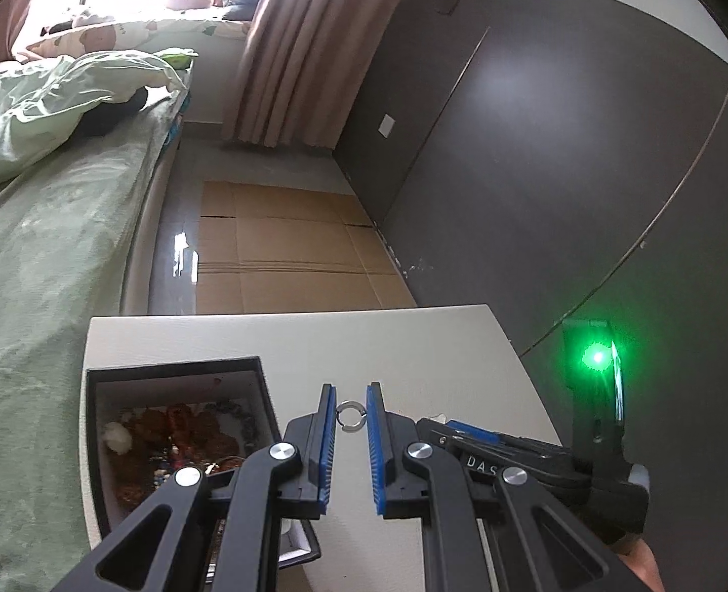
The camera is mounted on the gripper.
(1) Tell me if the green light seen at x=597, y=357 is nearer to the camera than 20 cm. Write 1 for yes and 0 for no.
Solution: 1
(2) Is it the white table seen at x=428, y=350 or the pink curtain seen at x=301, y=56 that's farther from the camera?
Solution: The pink curtain.
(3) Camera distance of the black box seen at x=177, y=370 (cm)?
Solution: ~14.4 cm.
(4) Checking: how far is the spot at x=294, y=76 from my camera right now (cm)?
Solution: ~110.8 cm.
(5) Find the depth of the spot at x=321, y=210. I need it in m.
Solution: ~1.218 m.
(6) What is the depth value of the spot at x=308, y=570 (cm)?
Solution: ~13.5 cm.
